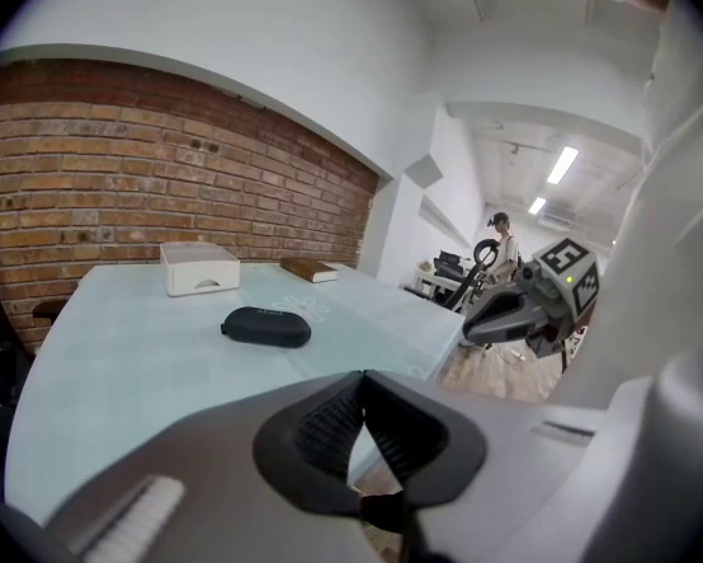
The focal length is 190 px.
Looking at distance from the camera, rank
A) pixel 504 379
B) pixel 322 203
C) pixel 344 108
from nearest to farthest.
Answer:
pixel 344 108 < pixel 322 203 < pixel 504 379

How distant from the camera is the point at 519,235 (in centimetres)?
383.3

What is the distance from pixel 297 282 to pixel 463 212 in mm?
3172

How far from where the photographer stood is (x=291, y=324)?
0.337 meters

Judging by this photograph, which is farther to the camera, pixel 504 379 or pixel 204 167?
pixel 504 379

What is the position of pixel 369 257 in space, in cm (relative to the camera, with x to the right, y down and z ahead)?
(13.1, -17.3, 135.1)

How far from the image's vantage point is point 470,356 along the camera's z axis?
1.891 m

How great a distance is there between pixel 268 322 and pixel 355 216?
41.30 inches

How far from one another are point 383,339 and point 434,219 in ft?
7.344

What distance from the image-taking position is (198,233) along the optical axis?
61.6cm

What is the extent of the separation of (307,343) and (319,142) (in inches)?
37.38

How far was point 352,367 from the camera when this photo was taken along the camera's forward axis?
329 mm

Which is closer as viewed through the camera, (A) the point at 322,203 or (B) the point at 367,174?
(A) the point at 322,203

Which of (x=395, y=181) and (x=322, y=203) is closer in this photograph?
(x=322, y=203)

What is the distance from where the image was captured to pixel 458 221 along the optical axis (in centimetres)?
270.2

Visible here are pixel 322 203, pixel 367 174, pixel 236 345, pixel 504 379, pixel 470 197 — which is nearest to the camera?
pixel 236 345

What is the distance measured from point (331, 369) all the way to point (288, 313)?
136 millimetres

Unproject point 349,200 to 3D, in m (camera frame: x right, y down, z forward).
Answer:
(-0.013, -0.506, 1.136)

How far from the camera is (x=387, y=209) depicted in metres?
1.236

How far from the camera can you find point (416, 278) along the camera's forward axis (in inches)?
72.90

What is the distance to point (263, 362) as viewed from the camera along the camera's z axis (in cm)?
28.5

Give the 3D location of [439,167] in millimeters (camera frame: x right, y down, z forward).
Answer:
(628, -820, 1176)

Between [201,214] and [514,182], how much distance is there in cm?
510.8
